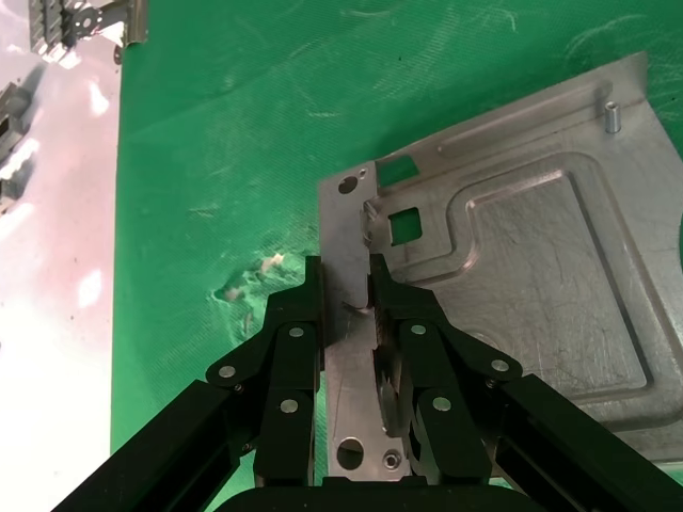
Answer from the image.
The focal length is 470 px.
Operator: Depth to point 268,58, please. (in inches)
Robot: ~9.8 inches
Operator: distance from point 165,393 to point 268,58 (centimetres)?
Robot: ~18.2 centimetres
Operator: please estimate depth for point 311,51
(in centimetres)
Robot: ~23.7 centimetres
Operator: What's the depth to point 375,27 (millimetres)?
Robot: ~223 millimetres
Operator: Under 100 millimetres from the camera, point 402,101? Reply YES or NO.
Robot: NO
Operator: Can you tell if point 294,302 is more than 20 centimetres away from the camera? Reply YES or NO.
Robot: NO
